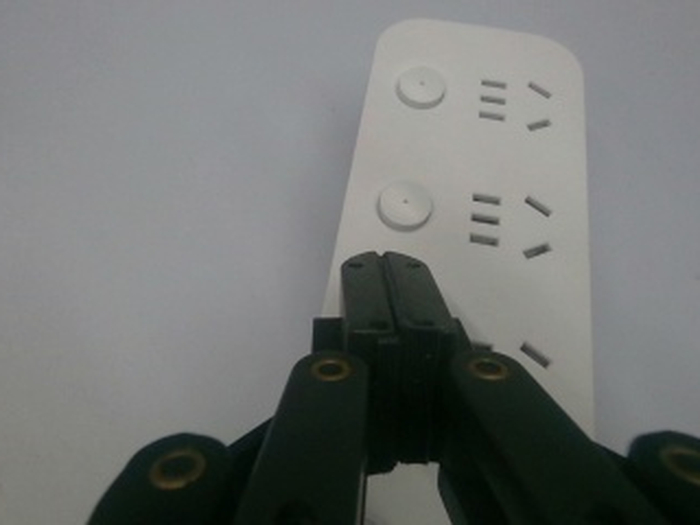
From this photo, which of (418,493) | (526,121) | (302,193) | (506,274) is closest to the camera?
(418,493)

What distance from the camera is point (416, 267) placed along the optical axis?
0.293 ft

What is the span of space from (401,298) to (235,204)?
0.101 metres

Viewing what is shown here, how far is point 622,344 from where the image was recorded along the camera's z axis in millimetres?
153

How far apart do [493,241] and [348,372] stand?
0.248ft

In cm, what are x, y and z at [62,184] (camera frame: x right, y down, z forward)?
(-10.2, -2.8, 16.3)

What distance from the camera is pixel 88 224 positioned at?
0.518 feet

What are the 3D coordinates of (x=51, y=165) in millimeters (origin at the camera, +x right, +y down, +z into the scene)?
(-108, -35, 166)

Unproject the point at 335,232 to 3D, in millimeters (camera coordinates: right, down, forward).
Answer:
(-5, -10, 162)

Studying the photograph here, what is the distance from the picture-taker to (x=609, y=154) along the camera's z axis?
18.2 cm

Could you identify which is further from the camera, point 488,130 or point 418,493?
point 488,130

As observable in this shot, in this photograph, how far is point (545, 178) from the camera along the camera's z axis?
0.137 m

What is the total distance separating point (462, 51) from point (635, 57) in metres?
0.098

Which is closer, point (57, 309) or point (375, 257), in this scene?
point (375, 257)

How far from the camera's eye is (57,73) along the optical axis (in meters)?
0.184

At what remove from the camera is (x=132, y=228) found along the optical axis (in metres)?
0.158

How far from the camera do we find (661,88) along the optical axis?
0.198m

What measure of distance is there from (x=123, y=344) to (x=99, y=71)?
0.377ft

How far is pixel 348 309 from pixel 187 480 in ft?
0.118

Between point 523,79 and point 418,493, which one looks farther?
point 523,79

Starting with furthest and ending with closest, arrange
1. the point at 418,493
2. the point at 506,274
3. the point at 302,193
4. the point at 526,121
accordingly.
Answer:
the point at 302,193, the point at 526,121, the point at 506,274, the point at 418,493

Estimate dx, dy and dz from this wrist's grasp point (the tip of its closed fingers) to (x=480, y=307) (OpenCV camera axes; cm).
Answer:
(2.9, 0.5, 0.8)

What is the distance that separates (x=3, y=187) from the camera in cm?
16.2

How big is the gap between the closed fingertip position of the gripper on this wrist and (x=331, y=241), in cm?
5.1

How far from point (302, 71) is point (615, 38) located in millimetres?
136

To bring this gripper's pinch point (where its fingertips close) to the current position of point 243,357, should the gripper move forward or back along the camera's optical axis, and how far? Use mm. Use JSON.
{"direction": "forward", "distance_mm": 31}

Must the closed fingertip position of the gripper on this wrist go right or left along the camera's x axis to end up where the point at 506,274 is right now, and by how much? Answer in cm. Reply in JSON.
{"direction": "right", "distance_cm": 3.6}
